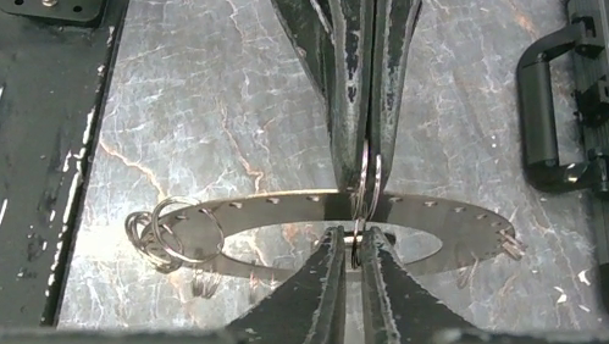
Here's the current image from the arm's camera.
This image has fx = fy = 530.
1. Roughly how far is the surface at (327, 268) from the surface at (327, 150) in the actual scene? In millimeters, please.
279
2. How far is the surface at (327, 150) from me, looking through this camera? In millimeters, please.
388
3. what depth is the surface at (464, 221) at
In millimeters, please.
155
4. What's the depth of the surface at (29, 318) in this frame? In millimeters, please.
329
